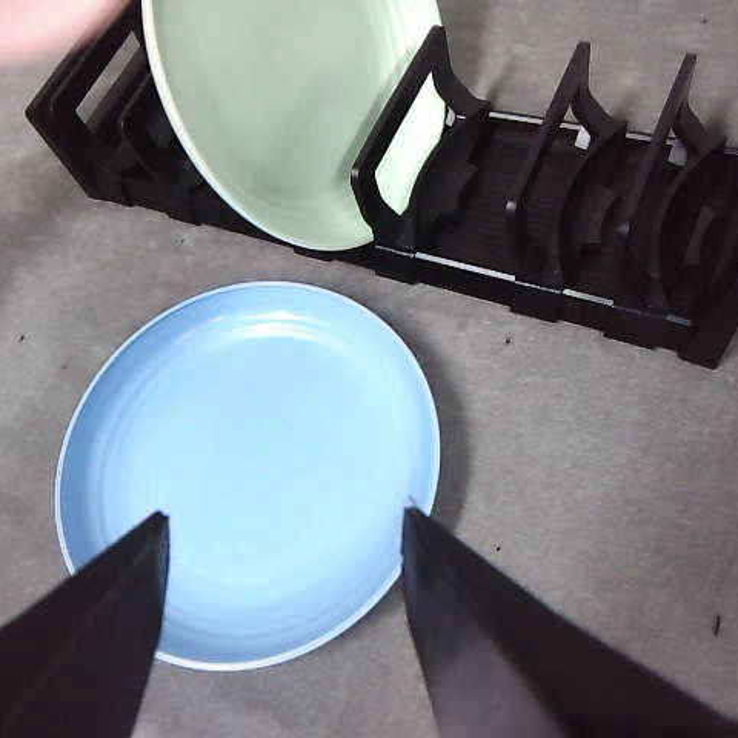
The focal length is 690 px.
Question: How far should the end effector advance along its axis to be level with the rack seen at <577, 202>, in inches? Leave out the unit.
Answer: 10.4

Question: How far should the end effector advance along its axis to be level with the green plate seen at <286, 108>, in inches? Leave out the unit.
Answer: 11.3

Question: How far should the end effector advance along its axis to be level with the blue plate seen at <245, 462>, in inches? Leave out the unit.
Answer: 8.5

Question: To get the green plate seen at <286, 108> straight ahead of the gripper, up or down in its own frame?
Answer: up

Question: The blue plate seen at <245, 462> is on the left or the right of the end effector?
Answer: left

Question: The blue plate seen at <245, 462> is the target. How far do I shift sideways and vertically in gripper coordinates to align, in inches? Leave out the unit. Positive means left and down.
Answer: (0.8, 4.2)

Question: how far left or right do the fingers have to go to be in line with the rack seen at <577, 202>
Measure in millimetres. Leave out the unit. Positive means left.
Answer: -153

